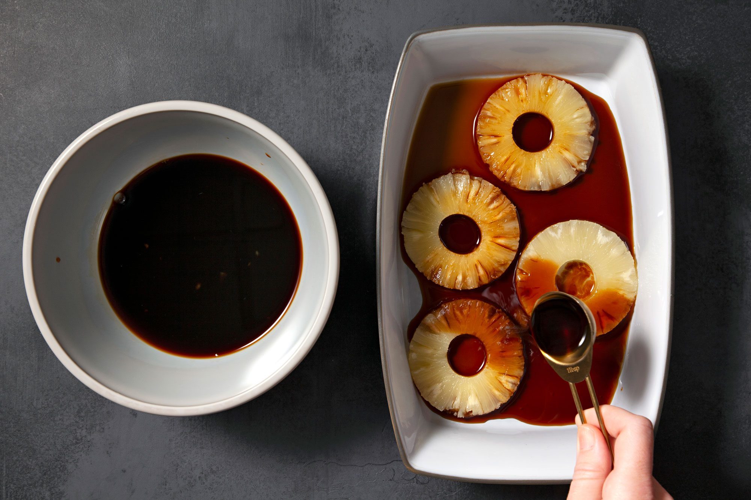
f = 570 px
[request] please estimate depth for the spot at pixel (579, 199)
[reply] approx. 17.1 inches
[request] Give me the direct distance from the white rectangular baking dish at (651, 216) to the pineapple ring at (441, 368).
[reply] approx. 7.3 inches
[request] How far off is the gold measuring spoon from whoever took this picture?
[reply] approx. 15.9 inches
